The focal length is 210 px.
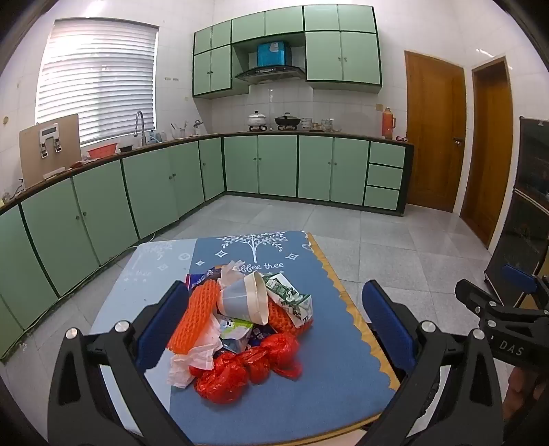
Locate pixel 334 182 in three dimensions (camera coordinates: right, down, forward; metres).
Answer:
(0.594, -0.436, 2.069)

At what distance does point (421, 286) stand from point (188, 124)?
2.940 metres

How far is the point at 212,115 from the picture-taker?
274.8 centimetres

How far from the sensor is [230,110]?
263.1 cm

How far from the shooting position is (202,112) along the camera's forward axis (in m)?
2.543

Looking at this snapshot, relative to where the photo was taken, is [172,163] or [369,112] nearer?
[172,163]

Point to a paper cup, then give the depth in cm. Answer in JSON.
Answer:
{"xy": [245, 298], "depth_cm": 30.4}

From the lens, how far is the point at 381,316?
0.286 feet

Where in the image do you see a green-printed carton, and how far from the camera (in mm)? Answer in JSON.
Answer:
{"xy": [291, 295], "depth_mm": 315}

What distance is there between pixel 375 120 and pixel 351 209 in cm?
114.4

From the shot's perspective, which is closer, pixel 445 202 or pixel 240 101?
pixel 445 202

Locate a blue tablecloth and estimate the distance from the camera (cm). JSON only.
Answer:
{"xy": [329, 346], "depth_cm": 29.5}

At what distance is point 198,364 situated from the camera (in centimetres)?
22.0

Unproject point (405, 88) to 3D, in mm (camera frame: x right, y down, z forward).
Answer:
(1514, -1606, 1739)

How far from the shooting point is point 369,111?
2051 millimetres

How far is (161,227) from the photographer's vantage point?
1.650 metres

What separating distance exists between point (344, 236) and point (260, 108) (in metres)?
1.989

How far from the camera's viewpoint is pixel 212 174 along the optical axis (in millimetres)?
2261

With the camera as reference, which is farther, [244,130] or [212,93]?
[244,130]

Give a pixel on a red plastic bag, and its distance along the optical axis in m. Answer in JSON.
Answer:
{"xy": [247, 367], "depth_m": 0.237}

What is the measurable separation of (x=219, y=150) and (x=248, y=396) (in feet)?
8.014
